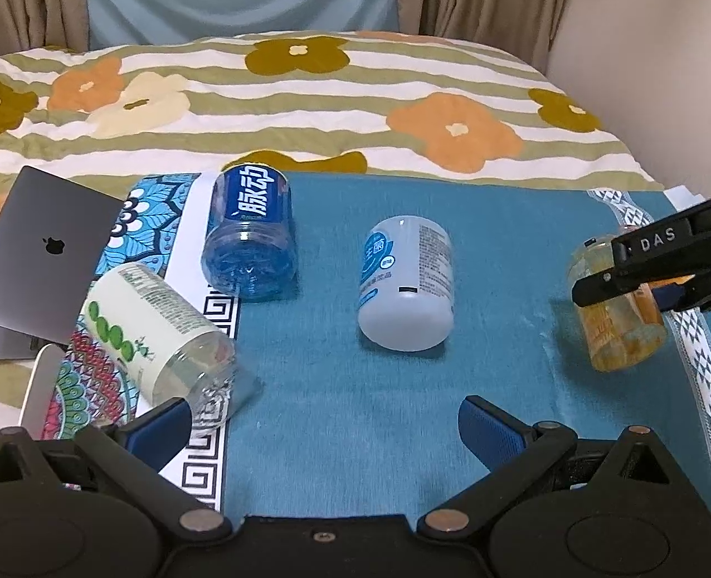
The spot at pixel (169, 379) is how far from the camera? The distance between the camera and the spot at pixel (169, 379) comes out to 0.200 meters.
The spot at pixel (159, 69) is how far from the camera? The distance between the camera and the spot at pixel (159, 69) comes out to 0.858 meters.
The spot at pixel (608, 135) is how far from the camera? The distance between the camera and the spot at pixel (608, 135) comes out to 0.816 meters.
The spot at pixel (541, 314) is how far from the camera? The distance between the camera and the spot at pixel (541, 314) comes out to 0.312 meters.
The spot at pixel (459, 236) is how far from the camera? The distance between the camera and the spot at pixel (459, 236) comes out to 0.355 meters.
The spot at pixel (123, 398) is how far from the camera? The distance between the camera and the spot at pixel (123, 398) comes out to 0.239 meters.
